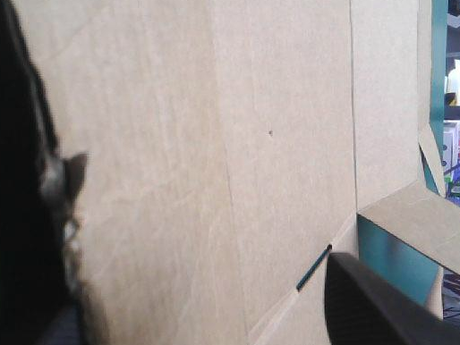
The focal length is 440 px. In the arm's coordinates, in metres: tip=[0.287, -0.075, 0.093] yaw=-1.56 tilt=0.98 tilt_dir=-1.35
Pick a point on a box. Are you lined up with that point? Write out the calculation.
Box: at (238, 120)
Spot straight below the gripper: (162, 272)
Gap right in the image ≈ 0.055 m
Gap up in the image ≈ 0.040 m
Image right, in the arm's axes = (cos(yaw), sin(yaw)) = (cos(-1.56), sin(-1.56)) = (0.011, -1.000)
Image up, in the arm's axes = (-sin(yaw), cos(yaw)) = (1.000, 0.011)
Move = gap right × image right + gap up × image up = 0.055 × (0.011, -1.000) + 0.040 × (1.000, 0.011) = (0.041, -0.055) m
New position = tip + move = (0.287, -0.075) + (0.041, -0.055) = (0.328, -0.130) m
Distance to move = √(0.041² + (-0.055)²) = 0.069 m
Lined up (within 0.02 m)? 0.069 ≥ 0.02, so no
